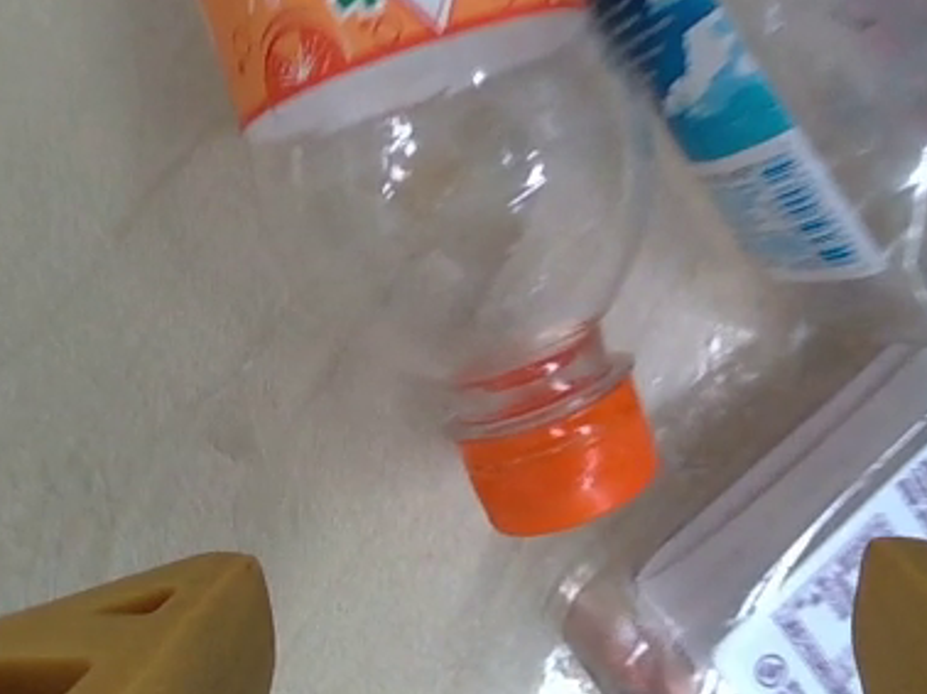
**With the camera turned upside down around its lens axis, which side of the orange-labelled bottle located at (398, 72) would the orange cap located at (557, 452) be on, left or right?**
Left

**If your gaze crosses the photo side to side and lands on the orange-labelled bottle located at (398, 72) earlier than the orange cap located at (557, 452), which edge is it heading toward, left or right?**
Right

